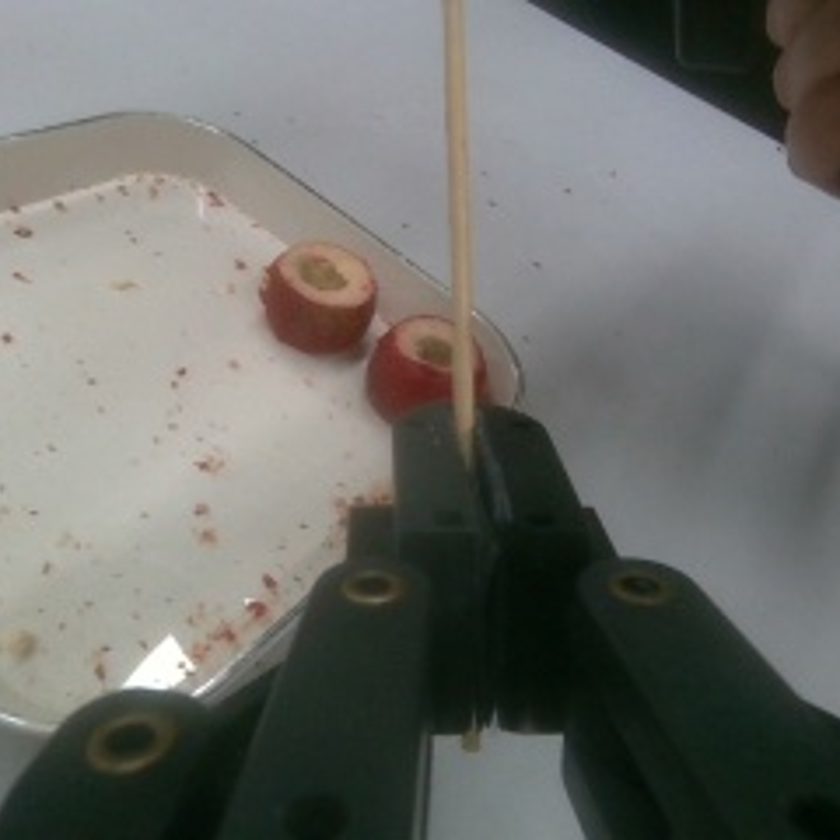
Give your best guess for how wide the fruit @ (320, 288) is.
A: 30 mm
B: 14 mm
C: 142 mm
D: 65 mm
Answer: A: 30 mm
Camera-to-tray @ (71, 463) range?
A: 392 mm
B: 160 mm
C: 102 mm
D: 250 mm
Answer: B: 160 mm
